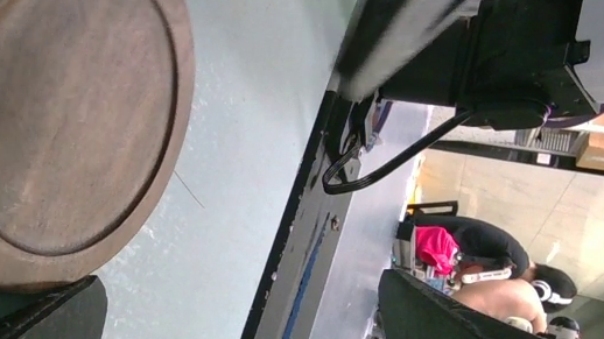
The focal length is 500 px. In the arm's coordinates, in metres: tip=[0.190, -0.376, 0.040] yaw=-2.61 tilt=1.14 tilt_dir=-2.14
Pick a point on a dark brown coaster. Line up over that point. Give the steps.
Dark brown coaster: pixel (39, 78)
Where the gripper would land: (129, 250)
Error right in the picture: about -0.034 m
Error up in the picture: about 0.062 m
Picture right, in the arm's axes = (cos(yaw), sin(yaw)) = (cos(-2.61), sin(-2.61)) = (-0.862, -0.507)
Picture up, in the arm's axes = (-sin(yaw), cos(yaw)) = (0.507, -0.862)
Move = error right * picture right + error up * picture up = -0.034 * (-0.862, -0.507) + 0.062 * (0.507, -0.862) = (0.061, -0.036) m
New position = tip + move = (0.190, -0.376) + (0.061, -0.036) = (0.251, -0.412) m
Distance to move = sqrt(0.061^2 + (-0.036)^2) = 0.071 m
Lined up before moving (within 0.02 m)? 0.071 >= 0.02, so no
